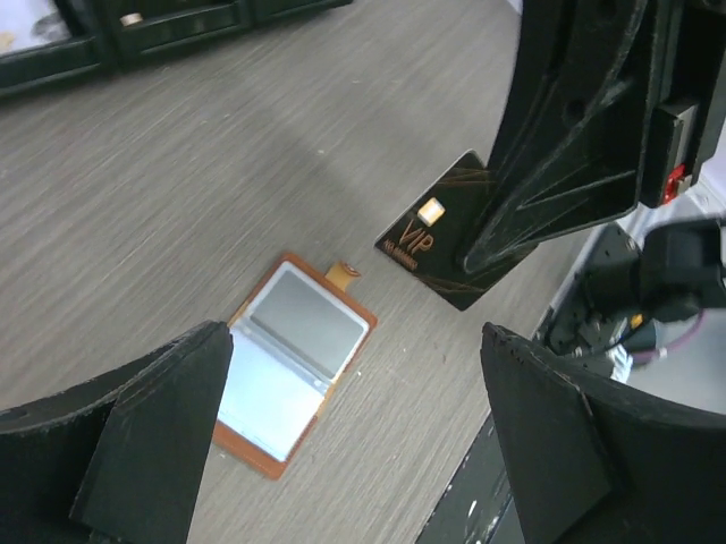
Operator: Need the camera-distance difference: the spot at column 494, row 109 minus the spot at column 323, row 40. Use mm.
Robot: 70 millimeters.
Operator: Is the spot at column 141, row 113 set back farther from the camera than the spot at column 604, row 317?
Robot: No.
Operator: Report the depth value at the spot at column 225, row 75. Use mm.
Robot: 407 millimeters.
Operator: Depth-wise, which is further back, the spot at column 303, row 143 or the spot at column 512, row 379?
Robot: The spot at column 303, row 143.
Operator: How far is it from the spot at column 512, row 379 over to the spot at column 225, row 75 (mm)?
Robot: 397 millimeters.
